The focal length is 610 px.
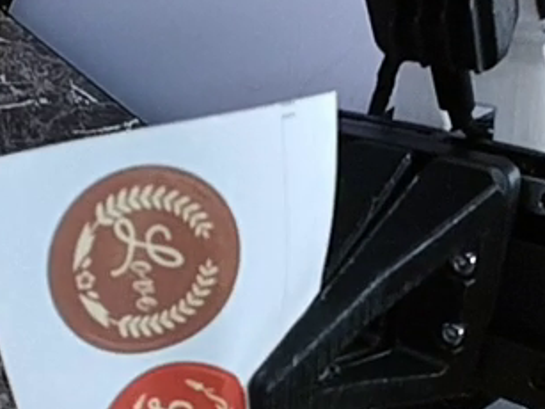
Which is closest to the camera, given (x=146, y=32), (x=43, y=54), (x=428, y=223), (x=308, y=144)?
(x=308, y=144)

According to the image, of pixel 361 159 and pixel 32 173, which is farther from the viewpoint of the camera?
pixel 361 159

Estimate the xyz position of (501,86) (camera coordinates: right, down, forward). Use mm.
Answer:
(65, -33, 163)

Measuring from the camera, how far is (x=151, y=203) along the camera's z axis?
0.295 ft

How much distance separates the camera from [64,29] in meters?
0.825

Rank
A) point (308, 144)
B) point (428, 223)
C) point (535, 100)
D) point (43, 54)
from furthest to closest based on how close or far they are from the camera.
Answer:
point (43, 54), point (535, 100), point (428, 223), point (308, 144)

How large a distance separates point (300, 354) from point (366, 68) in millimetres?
635

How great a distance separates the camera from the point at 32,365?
85 mm

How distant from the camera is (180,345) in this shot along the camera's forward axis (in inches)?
3.99

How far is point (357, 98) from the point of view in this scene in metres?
0.728

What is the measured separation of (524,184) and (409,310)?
0.046m

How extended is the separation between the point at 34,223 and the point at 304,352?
60mm

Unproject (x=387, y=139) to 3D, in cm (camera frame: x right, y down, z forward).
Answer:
(3.2, -1.8, 16.6)

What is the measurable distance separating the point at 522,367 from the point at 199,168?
115mm

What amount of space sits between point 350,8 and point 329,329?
0.634m

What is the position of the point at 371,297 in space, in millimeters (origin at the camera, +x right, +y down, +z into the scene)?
(21, 20, 127)

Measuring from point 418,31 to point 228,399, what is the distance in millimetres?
96

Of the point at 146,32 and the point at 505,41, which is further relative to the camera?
the point at 146,32

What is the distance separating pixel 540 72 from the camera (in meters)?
0.155

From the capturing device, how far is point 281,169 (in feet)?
0.341

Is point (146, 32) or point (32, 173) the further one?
point (146, 32)

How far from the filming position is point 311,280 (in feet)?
0.398

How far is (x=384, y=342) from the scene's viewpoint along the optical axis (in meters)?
0.163
